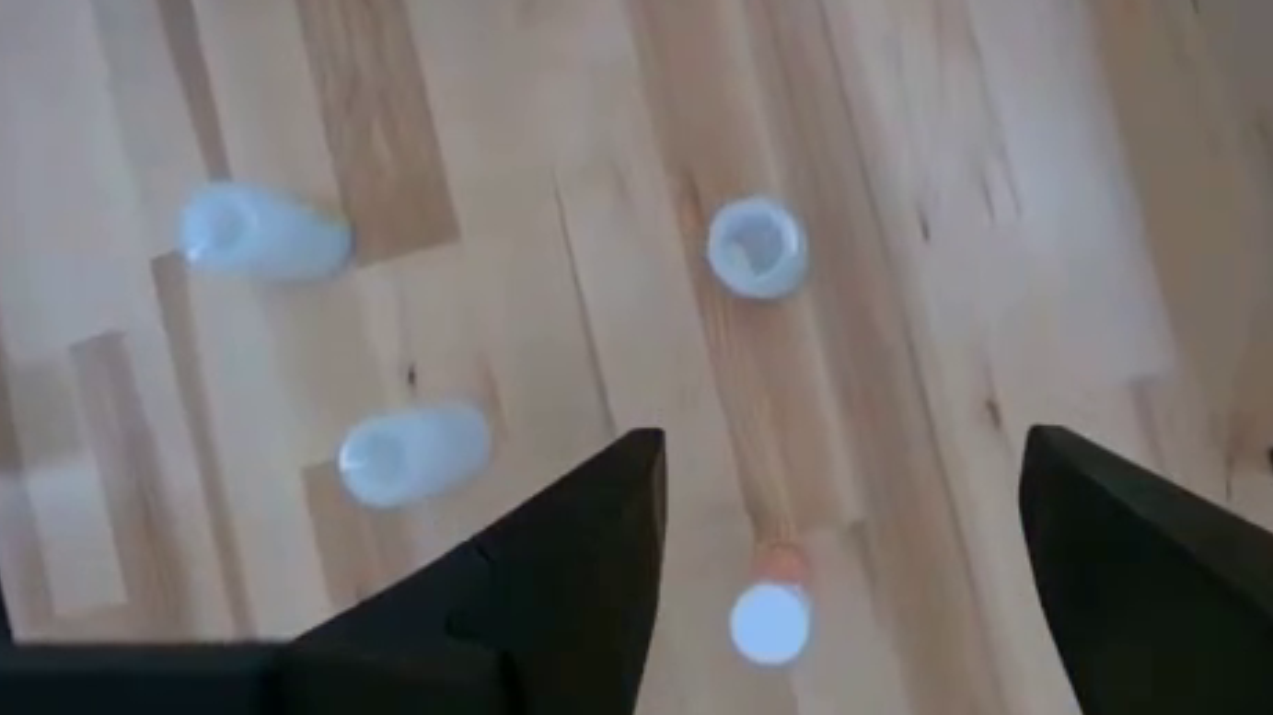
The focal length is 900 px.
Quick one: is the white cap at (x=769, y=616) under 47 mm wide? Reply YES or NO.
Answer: YES
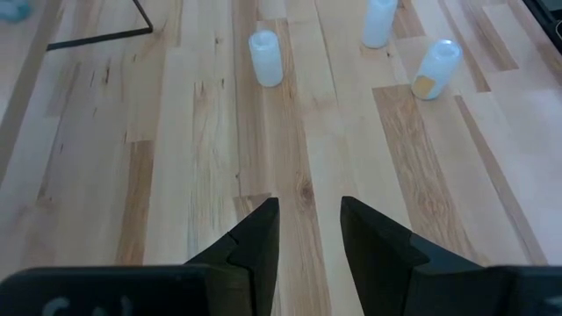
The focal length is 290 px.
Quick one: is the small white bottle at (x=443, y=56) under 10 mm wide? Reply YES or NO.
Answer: NO
